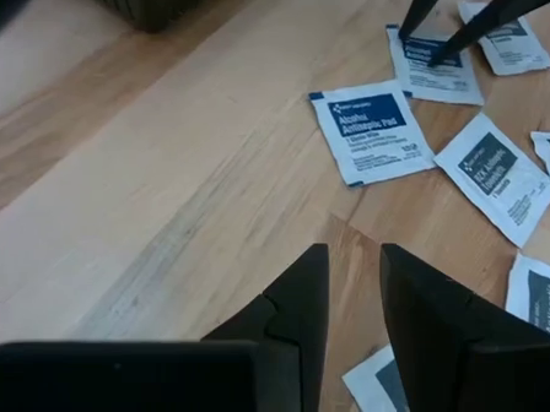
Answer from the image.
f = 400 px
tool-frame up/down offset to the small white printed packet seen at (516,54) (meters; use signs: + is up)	0.054
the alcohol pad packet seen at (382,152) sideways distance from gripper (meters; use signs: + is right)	0.018
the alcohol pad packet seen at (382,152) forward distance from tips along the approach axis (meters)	0.082
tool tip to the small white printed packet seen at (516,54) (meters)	0.203
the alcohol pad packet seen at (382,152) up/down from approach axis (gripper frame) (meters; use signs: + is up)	0.011
